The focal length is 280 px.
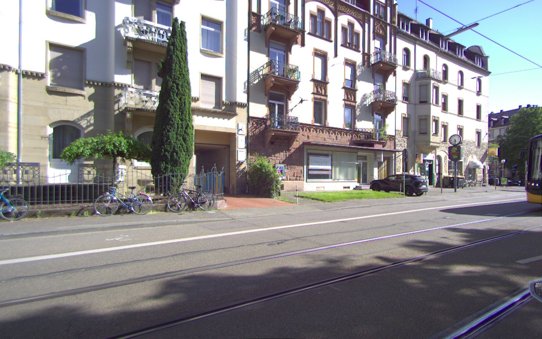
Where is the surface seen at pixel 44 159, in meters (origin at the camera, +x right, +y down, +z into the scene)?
(-10.91, -0.55, 13.26)

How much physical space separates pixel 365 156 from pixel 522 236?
20098mm

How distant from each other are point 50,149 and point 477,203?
2189 cm

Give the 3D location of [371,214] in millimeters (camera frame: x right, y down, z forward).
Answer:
(3700, 1551, 10454)

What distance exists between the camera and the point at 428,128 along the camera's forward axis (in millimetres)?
29088

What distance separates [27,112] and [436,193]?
85.5ft

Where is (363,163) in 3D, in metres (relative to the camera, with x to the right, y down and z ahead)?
(8.67, -0.78, 26.72)

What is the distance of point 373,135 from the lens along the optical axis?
24567mm

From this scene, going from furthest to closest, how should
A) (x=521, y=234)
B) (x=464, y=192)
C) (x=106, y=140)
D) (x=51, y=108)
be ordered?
(x=464, y=192), (x=51, y=108), (x=106, y=140), (x=521, y=234)

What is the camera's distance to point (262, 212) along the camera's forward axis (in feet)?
35.7

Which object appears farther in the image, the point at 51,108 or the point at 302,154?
the point at 302,154

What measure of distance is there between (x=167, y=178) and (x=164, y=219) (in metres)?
2.67

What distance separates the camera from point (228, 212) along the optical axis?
10.6 metres

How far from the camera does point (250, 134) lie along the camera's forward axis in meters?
19.1

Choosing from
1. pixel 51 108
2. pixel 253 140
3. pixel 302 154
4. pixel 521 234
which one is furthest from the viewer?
pixel 302 154

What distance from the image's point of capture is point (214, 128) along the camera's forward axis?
57.1 feet

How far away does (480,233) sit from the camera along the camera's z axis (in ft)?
23.5

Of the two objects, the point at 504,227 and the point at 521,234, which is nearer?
the point at 521,234

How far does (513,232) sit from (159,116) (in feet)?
38.7

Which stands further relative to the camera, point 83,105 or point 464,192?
point 464,192

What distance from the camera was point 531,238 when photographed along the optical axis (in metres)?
6.60

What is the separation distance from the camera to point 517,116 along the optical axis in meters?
49.0

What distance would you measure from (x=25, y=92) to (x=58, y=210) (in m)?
7.90
